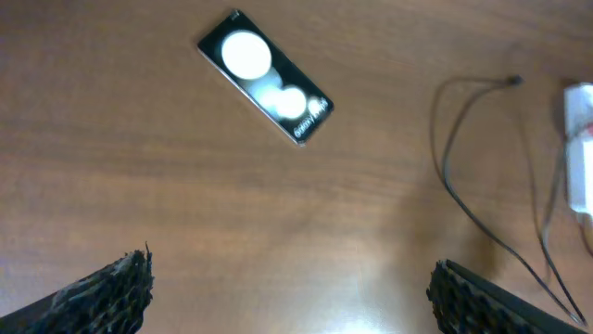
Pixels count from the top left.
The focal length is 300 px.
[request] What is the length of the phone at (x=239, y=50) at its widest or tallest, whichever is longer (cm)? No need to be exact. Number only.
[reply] 17
